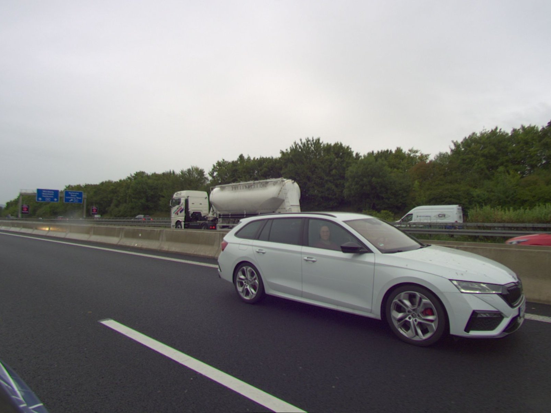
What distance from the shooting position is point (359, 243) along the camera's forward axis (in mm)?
5162

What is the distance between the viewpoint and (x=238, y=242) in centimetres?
568

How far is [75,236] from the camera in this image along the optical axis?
63.8 feet

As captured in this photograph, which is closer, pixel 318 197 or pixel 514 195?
pixel 318 197

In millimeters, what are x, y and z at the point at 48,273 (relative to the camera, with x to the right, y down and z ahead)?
(-5629, 1624, 8626)

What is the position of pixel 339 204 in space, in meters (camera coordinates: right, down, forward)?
(10.29, -0.34, 54.70)

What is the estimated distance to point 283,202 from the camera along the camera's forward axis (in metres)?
20.8

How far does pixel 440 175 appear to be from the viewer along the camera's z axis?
4534 centimetres

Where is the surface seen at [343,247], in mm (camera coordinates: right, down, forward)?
(965, 564, 4872)

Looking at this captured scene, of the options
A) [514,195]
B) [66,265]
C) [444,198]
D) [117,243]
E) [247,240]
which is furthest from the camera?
[444,198]

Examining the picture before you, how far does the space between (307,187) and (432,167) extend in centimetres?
3413

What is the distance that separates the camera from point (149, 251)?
13710mm

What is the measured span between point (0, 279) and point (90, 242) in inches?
397

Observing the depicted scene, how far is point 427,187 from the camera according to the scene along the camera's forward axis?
146ft

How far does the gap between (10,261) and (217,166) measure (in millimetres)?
67475

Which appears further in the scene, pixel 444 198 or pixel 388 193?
pixel 388 193

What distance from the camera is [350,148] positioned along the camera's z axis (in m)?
56.4

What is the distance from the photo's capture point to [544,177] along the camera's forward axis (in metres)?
37.6

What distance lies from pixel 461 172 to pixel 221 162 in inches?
1974

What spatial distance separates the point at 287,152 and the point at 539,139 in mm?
37543

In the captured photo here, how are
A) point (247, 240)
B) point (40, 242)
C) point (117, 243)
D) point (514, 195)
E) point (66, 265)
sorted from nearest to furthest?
1. point (247, 240)
2. point (66, 265)
3. point (117, 243)
4. point (40, 242)
5. point (514, 195)

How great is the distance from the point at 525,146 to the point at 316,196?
118 ft

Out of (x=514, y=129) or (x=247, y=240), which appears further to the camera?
(x=514, y=129)
